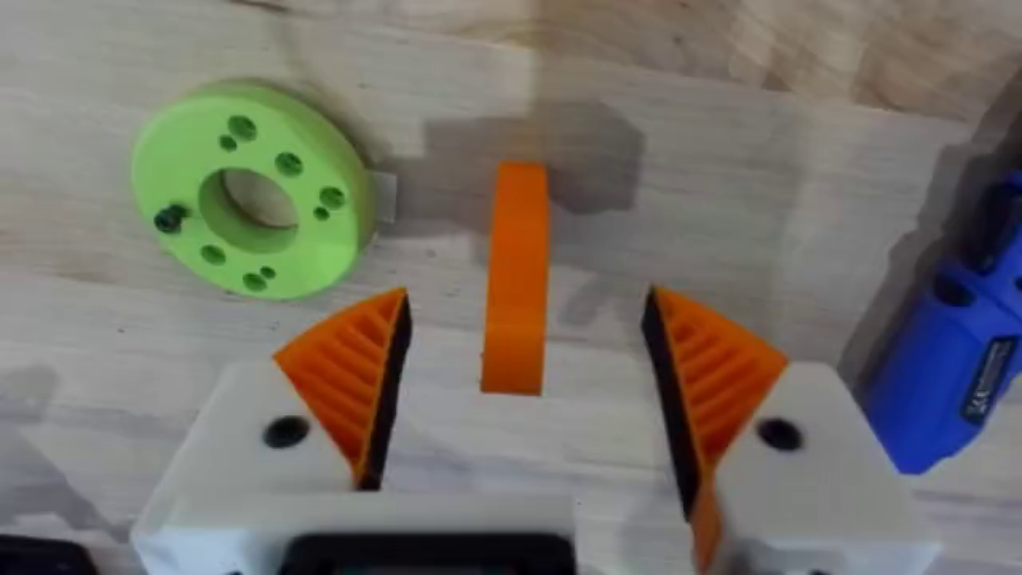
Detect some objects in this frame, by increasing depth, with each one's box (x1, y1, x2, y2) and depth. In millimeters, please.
orange rectangular block: [481, 163, 549, 396]; 183 mm
green round disc: [133, 83, 375, 299]; 213 mm
black plastic part: [963, 184, 1022, 275]; 216 mm
black plastic part: [153, 204, 187, 233]; 221 mm
black plastic part: [933, 275, 976, 308]; 234 mm
blue power tool: [864, 171, 1022, 474]; 247 mm

